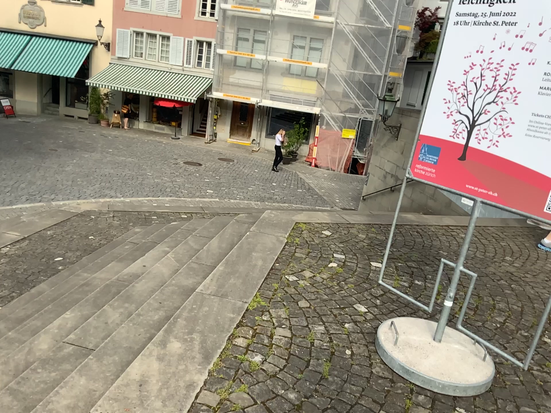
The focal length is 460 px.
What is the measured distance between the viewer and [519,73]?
2.15 meters

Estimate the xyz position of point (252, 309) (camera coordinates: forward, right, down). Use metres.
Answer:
(2.77, -0.12, 0.62)

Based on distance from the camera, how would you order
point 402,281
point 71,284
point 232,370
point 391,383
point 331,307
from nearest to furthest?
1. point 232,370
2. point 391,383
3. point 331,307
4. point 402,281
5. point 71,284

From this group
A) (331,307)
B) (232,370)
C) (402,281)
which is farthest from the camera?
(402,281)

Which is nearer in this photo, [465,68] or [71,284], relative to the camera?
[465,68]

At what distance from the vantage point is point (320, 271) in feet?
11.5

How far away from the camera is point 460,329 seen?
9.13ft

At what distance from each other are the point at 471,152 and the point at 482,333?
1371 mm

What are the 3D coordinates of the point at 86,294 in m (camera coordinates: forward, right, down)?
(3.73, -1.51, 0.72)

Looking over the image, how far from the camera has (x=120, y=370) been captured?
2266 mm

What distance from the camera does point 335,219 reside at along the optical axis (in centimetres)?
492

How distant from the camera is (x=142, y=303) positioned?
3.18 metres

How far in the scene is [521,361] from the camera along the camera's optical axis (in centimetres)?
279

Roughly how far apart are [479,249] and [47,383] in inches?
160

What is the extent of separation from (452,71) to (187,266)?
2408 millimetres

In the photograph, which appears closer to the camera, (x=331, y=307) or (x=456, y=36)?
(x=456, y=36)

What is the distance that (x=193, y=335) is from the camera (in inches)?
94.3

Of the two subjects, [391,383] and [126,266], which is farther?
[126,266]

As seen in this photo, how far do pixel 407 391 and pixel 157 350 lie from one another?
127cm

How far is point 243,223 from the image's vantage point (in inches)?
187

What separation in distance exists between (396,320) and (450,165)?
968 millimetres

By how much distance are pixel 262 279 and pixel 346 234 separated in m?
1.53

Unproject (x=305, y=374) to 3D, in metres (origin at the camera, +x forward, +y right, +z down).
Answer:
(2.28, 0.17, 0.83)
